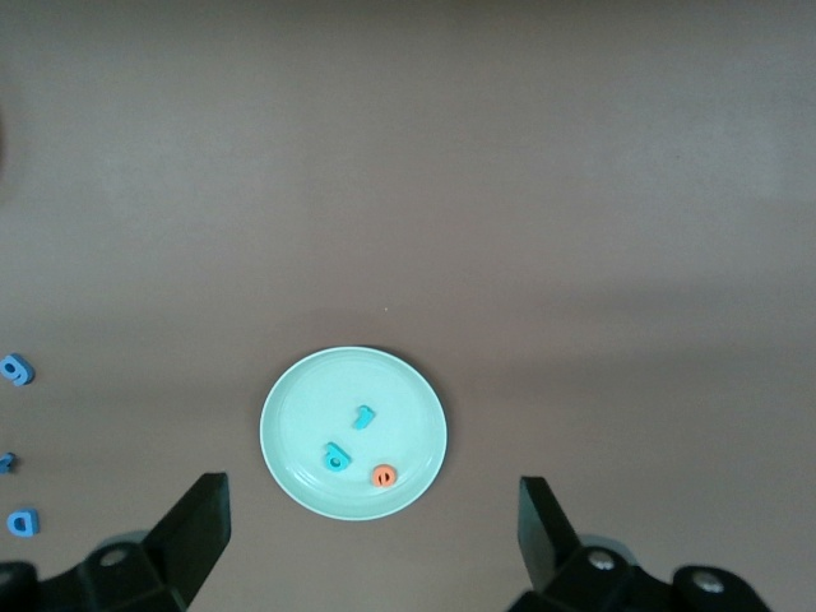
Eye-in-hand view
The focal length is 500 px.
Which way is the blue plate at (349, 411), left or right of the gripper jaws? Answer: Left, that's it.
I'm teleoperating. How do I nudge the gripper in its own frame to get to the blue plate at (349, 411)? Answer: Move the gripper 5.2 centimetres left, 9.6 centimetres down and 36.8 centimetres forward.
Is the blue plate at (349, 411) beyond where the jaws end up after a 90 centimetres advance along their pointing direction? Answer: no
